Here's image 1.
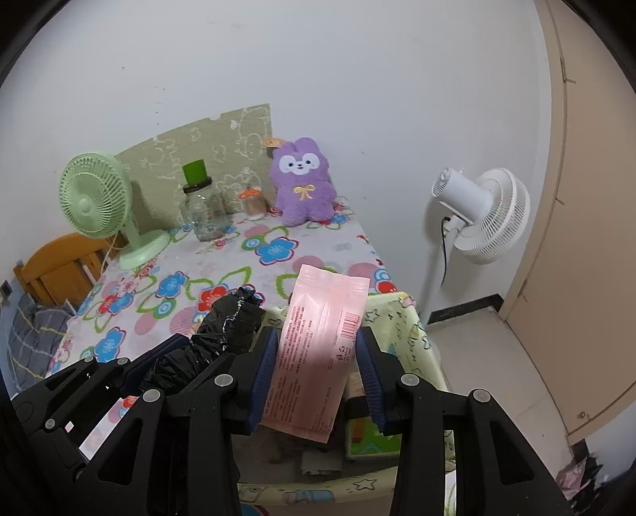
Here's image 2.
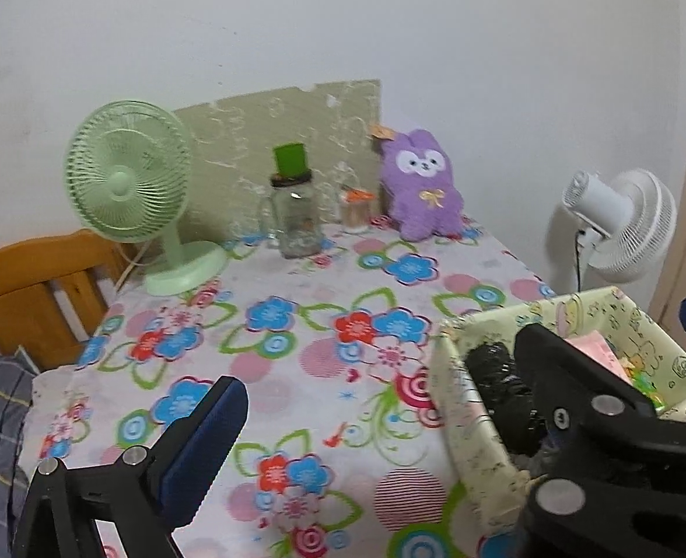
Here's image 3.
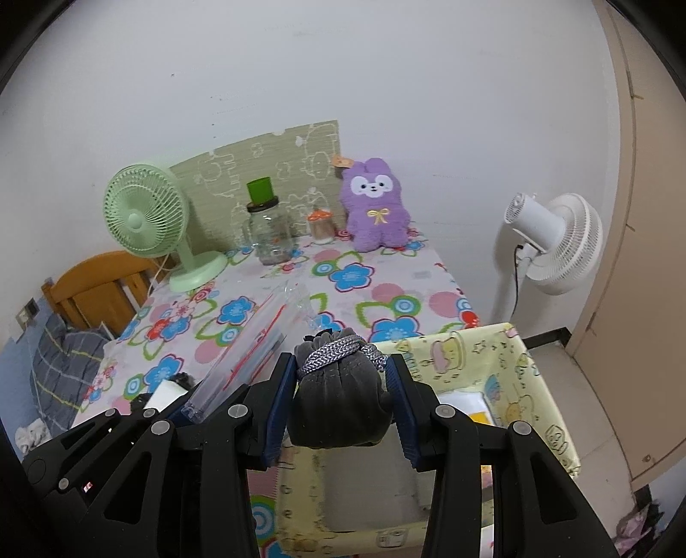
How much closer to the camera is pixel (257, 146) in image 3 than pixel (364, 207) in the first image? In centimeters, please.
15.5
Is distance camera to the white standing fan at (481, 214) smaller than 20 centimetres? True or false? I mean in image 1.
false
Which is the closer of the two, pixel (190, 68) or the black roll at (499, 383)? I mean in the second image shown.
black roll at (499, 383)
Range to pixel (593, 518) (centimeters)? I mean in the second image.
3.5
